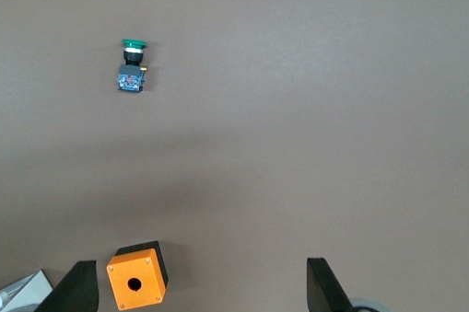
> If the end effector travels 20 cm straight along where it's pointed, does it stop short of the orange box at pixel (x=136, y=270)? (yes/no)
yes
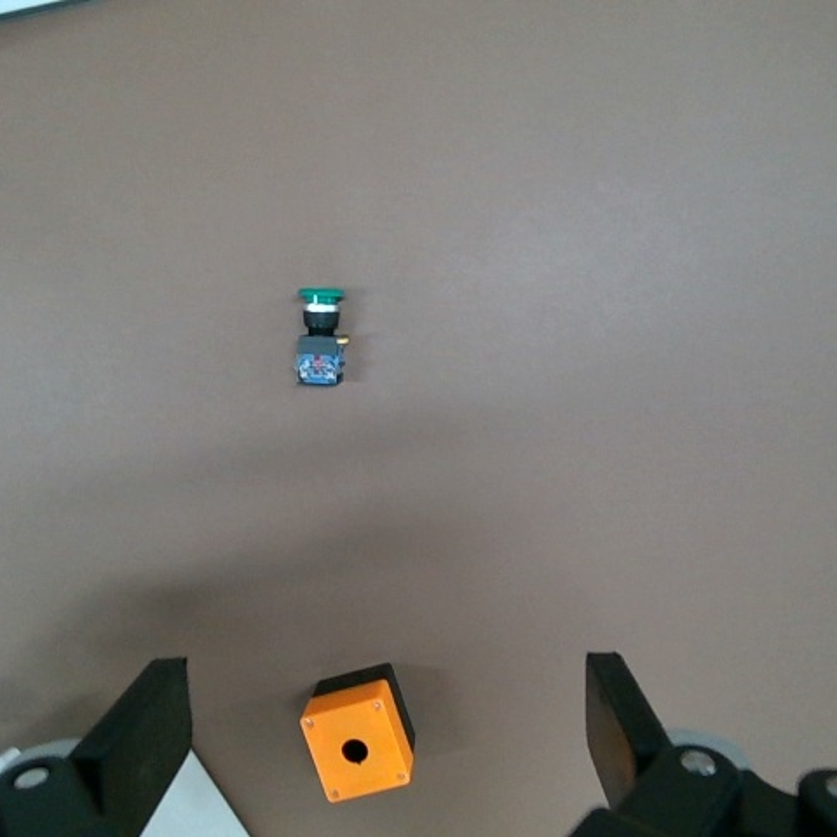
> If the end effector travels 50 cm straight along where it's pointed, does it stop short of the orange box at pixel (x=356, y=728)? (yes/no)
no
